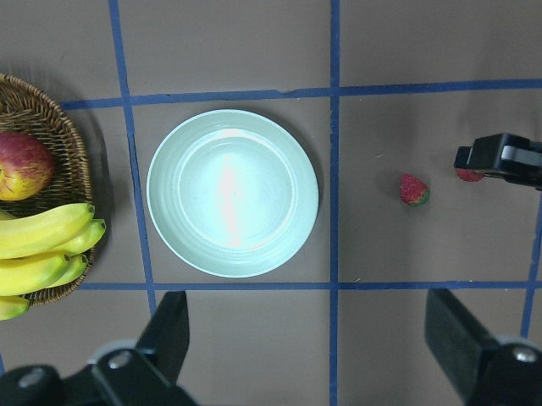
At what distance from the camera does pixel x=226, y=196 appear?
=> about 18.5 inches
At what distance from the camera does pixel x=318, y=52 appear?
=> about 16.8 inches
At what distance from the camera does pixel x=366, y=214 appear?
=> about 18.6 inches
At what distance from the camera does pixel x=161, y=211 appear?
=> about 18.4 inches
At what distance from the camera does pixel x=478, y=259 appear?
=> about 18.8 inches
At what distance from the camera does pixel x=85, y=79 appear?
=> about 17.8 inches
Report the depth value at pixel x=329, y=96.
=> about 17.3 inches
